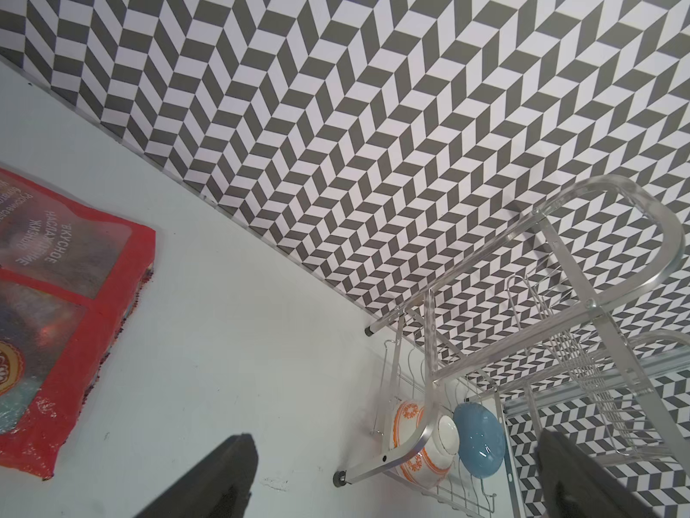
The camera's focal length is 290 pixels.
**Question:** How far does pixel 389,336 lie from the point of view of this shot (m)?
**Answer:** 0.604

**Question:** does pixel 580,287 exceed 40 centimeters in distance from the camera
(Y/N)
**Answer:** N

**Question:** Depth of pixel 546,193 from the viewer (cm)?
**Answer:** 38.7

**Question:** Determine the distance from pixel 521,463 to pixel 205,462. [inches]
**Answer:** 36.5

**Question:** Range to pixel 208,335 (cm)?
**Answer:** 36.3

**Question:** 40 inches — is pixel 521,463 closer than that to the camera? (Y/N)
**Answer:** Y

